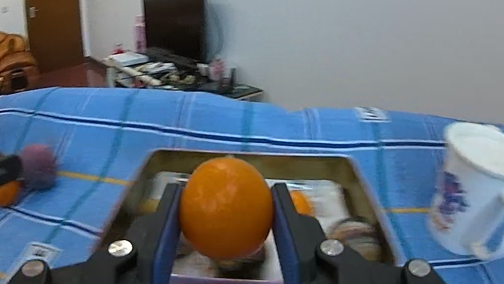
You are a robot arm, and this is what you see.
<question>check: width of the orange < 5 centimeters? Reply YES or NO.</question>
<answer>YES</answer>
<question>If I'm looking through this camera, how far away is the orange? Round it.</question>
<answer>Somewhere near 10 centimeters.</answer>
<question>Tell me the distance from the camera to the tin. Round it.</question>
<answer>Its depth is about 24 centimeters.</answer>
